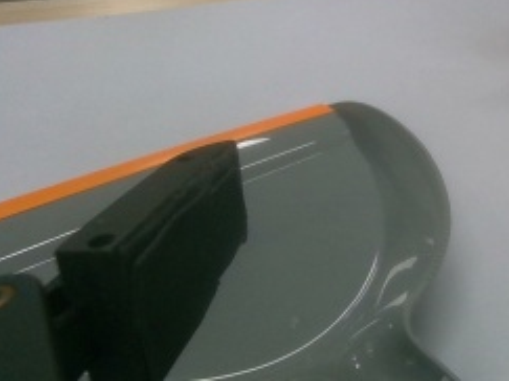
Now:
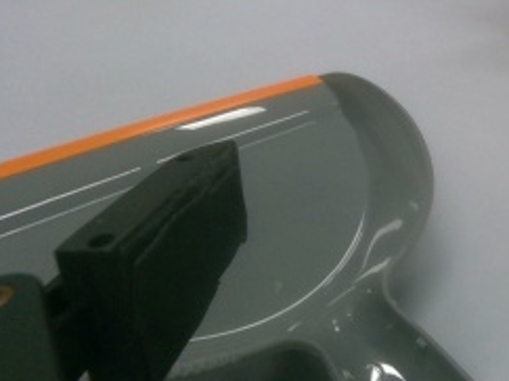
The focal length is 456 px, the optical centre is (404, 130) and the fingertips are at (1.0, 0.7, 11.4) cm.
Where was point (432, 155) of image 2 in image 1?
[446, 187]
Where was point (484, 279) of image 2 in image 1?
[504, 311]
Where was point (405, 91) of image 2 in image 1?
[419, 121]
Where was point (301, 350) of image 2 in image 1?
out of view
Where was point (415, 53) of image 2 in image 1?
[426, 82]
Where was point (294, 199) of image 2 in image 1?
[306, 233]
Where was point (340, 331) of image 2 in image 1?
[360, 369]
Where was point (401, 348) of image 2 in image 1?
out of view
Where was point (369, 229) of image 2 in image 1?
[384, 264]
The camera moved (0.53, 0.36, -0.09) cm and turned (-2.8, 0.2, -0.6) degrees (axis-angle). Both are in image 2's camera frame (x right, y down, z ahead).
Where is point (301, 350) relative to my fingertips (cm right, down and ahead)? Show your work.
Same point in image 1: out of view, so can't triangulate
Estimated depth ≈ 13.6 cm
Right of the camera = (x − centre x) × depth / focal length = (301 − 404) × 13.6 / 456 = -3.1 cm
Down from the camera = (y − centre y) × depth / focal length = (350 − 130) × 13.6 / 456 = 6.6 cm
From the fingertips = (right, down, depth) − fingertips = (-3.1, 6.6, 13.6) − (1.0, 0.7, 11.4) = (-4.1, 5.9, 2.2) cm
Between the fingers? no
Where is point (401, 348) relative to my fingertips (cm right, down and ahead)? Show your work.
Same point in image 1: out of view, so can't triangulate
Estimated depth ≈ 13.0 cm
Right of the camera = (x − centre x) × depth / focal length = (401 − 404) × 13.0 / 456 = -0.1 cm
Down from the camera = (y − centre y) × depth / focal length = (348 − 130) × 13.0 / 456 = 6.2 cm
From the fingertips = (right, down, depth) − fingertips = (-0.1, 6.2, 13.0) − (1.0, 0.7, 11.4) = (-1.1, 5.5, 1.6) cm
Between the fingers? no
